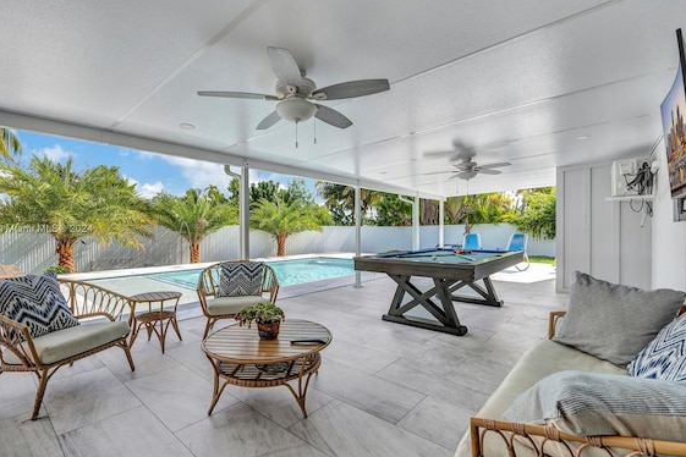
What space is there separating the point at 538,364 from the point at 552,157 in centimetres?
463

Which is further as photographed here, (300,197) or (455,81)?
(300,197)

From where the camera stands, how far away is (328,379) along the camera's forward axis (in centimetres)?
255

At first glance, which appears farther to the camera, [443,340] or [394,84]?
[443,340]

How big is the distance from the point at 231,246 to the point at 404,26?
1082 centimetres

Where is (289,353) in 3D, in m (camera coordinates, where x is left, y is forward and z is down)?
(0.35, 2.00, 0.80)

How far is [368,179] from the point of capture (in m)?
7.37

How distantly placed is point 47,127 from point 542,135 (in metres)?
5.61

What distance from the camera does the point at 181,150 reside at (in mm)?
4211

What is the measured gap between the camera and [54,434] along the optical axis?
1.79m

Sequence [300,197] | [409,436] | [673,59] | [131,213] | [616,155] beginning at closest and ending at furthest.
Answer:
[409,436]
[673,59]
[616,155]
[131,213]
[300,197]

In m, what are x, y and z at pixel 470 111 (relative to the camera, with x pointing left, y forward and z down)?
(-1.25, 3.24, -1.16)

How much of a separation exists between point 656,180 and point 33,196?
1057 centimetres

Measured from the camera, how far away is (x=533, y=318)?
440cm

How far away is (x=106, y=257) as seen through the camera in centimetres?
812

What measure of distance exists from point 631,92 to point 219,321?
16.4 ft

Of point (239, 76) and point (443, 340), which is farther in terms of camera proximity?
point (443, 340)

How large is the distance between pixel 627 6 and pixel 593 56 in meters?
0.54

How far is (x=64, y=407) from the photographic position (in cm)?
205

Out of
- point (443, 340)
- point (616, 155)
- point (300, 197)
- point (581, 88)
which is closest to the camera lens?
point (581, 88)

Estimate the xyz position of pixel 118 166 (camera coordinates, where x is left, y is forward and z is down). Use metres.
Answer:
(5.61, 7.65, -1.53)

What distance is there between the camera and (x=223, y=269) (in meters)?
3.85

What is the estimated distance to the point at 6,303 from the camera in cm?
220
